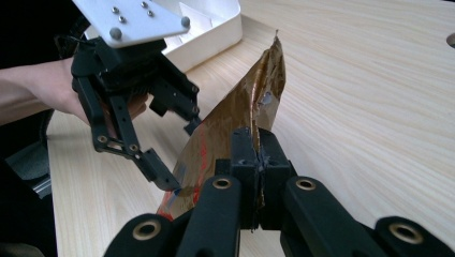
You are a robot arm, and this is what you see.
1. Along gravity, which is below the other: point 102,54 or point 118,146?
Point 118,146.
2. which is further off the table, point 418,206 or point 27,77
Point 27,77.
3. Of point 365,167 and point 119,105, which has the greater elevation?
Point 119,105.
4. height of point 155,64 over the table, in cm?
10.8 centimeters.
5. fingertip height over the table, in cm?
12.3 centimeters.
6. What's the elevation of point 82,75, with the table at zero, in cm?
13.6 centimeters.
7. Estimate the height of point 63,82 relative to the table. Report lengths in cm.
12.0 centimeters.
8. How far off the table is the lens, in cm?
21.1 centimeters.
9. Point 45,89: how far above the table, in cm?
11.9 centimeters.
